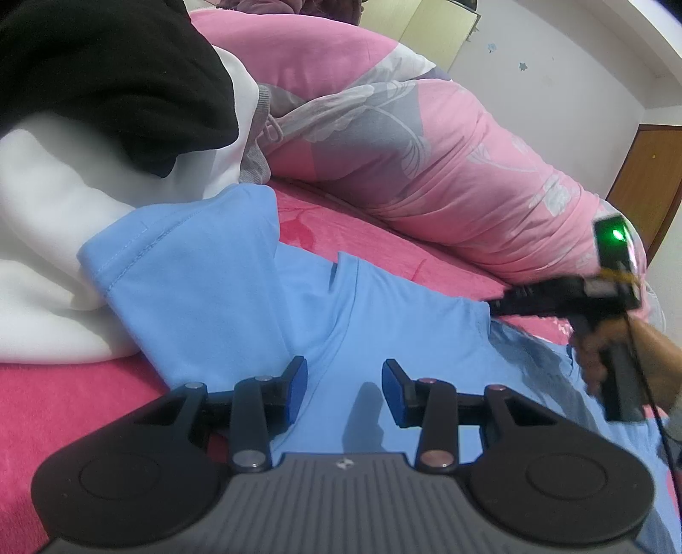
| lens-to-point at (500,66) distance | 68.5 inches |
| the point at (382,249) farther than the point at (530,417) by | 10.6 inches |
| measured distance the point at (386,417) to the point at (500,66) | 104.5 inches |
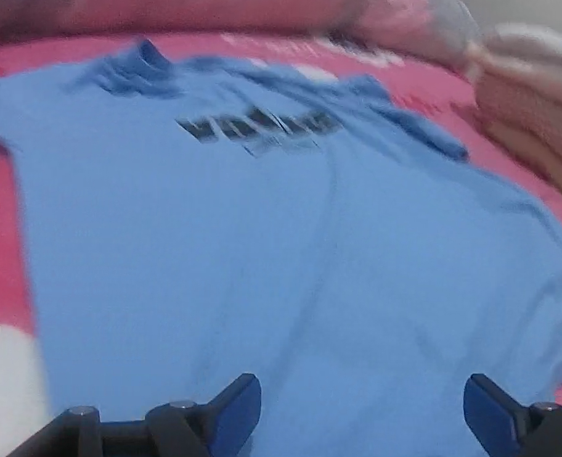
| lens-to-point at (250,455) distance | 6.5 inches |
| measured distance the point at (354,321) to the point at (108,26) | 23.4 inches |
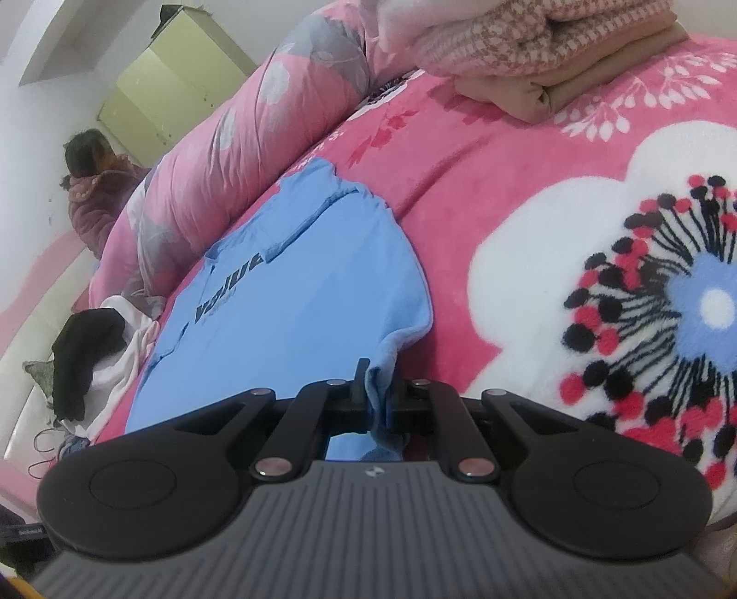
| lens-to-point at (105,367) distance | 21.4 inches |
| measured distance the point at (176,63) to the point at (650,421) | 103.5 inches |
